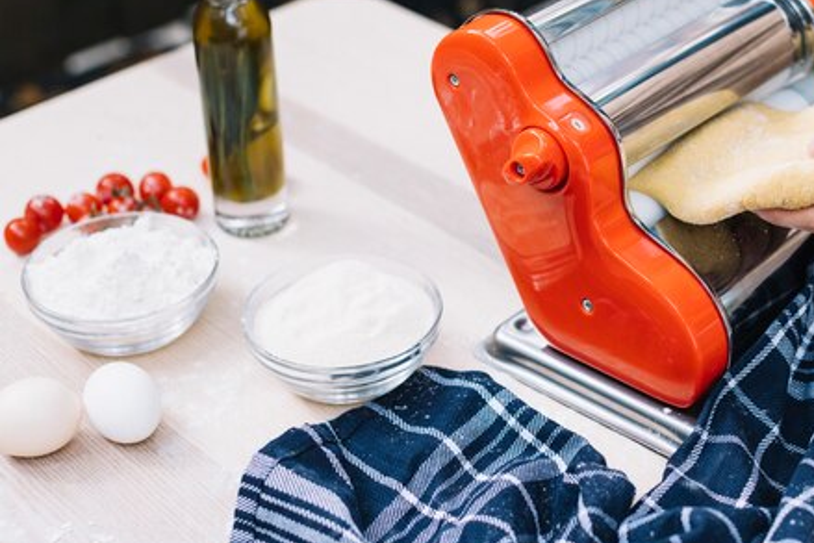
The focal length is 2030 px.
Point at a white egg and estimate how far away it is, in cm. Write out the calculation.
Position in the image: (123, 403)
Edge pixels: (101, 367), (145, 438)
Apparent size = √((145 − 101)² + (438 − 367)²) = 84 px
Physical size ≈ 5.0 cm
Depth = focal length × physical size ÷ apparent size = 2030 × 5.0 ÷ 84 = 120.8 cm
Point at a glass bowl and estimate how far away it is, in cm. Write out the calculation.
Position in the image: (343, 375)
Edge pixels: (247, 343), (438, 332)
Apparent size = √((438 − 247)² + (343 − 332)²) = 191 px
Physical size ≈ 11.6 cm
Depth = focal length × physical size ÷ apparent size = 2030 × 11.6 ÷ 191 = 123.3 cm
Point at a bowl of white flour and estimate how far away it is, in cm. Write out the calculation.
Position in the image: (343, 327)
Edge pixels: (247, 334), (440, 315)
Apparent size = √((440 − 247)² + (334 − 315)²) = 194 px
Physical size ≈ 12.0 cm
Depth = focal length × physical size ÷ apparent size = 2030 × 12.0 ÷ 194 = 125.6 cm
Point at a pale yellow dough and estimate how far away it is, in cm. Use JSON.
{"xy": [761, 162], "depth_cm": 125.8}
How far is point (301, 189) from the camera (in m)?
1.459
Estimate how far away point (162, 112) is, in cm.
154.6
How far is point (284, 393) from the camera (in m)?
1.260
